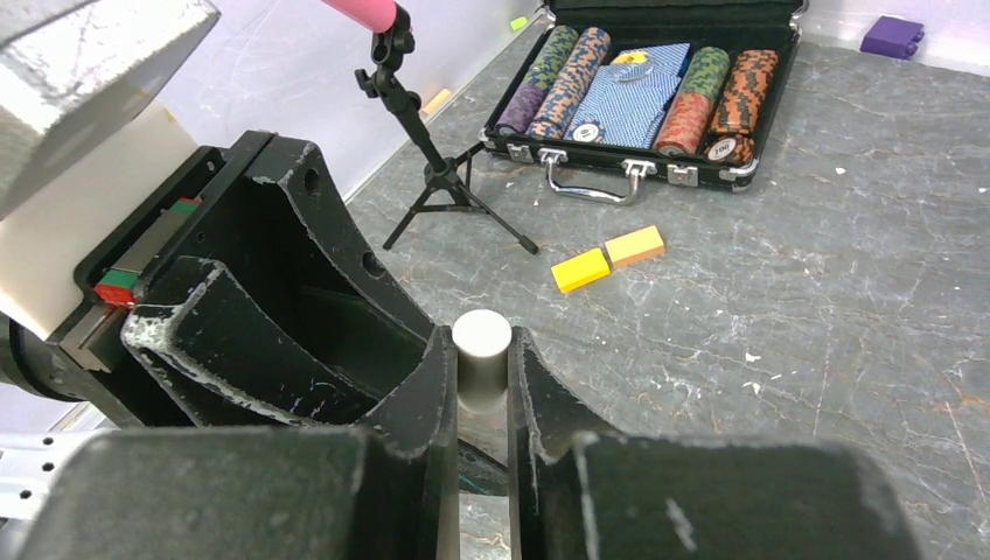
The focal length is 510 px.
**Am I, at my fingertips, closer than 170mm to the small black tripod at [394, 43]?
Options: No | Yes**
No

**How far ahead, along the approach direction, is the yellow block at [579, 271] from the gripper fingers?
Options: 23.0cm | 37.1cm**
23.0cm

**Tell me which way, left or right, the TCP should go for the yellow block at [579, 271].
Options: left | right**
right

